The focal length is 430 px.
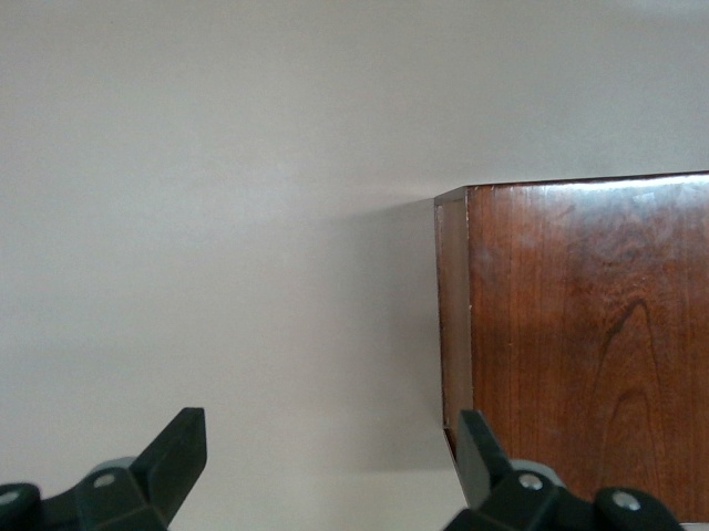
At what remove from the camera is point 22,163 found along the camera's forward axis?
61.9 cm

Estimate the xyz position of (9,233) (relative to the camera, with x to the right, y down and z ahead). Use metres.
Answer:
(-0.517, -0.054, 0.631)

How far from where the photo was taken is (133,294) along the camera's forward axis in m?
0.636

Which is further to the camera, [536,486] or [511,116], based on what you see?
[511,116]

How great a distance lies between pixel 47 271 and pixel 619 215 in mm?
748

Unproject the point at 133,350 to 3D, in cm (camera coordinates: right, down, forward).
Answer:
(-33.9, 12.1, 64.5)

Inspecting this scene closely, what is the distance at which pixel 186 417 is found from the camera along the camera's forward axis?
0.143 meters

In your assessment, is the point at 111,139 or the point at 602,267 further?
the point at 111,139

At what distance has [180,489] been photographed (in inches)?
5.25

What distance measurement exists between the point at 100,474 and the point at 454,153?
567mm

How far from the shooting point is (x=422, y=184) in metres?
0.601

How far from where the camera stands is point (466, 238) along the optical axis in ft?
1.318

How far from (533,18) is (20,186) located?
2.502ft

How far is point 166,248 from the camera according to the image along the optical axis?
2.053 ft

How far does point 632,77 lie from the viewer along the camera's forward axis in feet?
1.886

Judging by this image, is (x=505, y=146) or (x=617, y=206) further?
(x=505, y=146)

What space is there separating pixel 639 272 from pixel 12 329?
2.727 feet
